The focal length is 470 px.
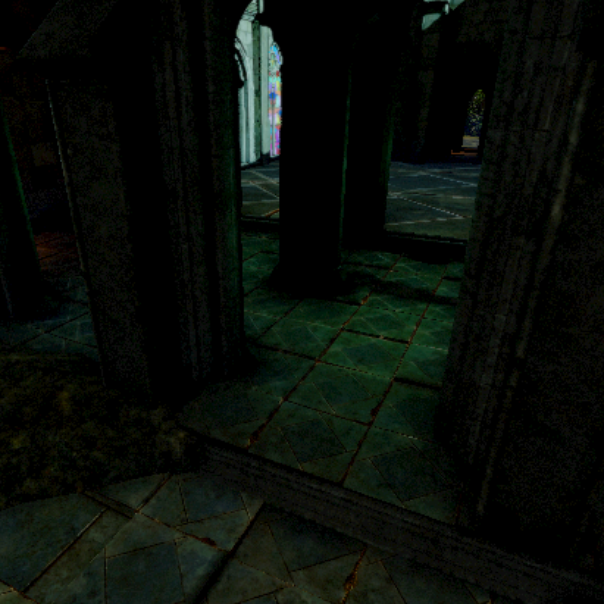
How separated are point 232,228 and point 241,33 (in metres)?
14.2

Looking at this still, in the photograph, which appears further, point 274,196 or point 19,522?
point 274,196

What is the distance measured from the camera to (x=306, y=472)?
11.6 feet

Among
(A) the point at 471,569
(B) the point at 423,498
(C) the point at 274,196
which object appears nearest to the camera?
(A) the point at 471,569

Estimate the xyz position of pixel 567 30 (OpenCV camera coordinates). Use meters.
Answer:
(1.34, -1.38, 2.56)

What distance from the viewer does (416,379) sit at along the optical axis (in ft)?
15.6

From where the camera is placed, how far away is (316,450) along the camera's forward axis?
12.4 ft

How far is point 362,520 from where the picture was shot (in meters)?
3.31

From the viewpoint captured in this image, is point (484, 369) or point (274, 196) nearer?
point (484, 369)

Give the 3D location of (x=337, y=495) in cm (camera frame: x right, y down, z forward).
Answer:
(24, 141, 339)

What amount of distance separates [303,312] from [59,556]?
393 cm

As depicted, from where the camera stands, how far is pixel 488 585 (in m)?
2.96

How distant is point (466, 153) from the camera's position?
20.7 metres

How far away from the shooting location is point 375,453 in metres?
3.77

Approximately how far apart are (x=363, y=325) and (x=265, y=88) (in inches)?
547

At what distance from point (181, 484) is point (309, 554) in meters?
1.14

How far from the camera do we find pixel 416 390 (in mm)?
4631

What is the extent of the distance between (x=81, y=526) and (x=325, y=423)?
2.06 metres

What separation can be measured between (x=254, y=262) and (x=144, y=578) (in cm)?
578

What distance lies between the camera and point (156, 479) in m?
3.60

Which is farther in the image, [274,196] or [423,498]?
[274,196]

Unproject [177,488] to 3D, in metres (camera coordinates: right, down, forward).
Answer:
(-0.99, 1.46, 3.56)

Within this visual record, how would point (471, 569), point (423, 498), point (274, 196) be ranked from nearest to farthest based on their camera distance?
point (471, 569)
point (423, 498)
point (274, 196)
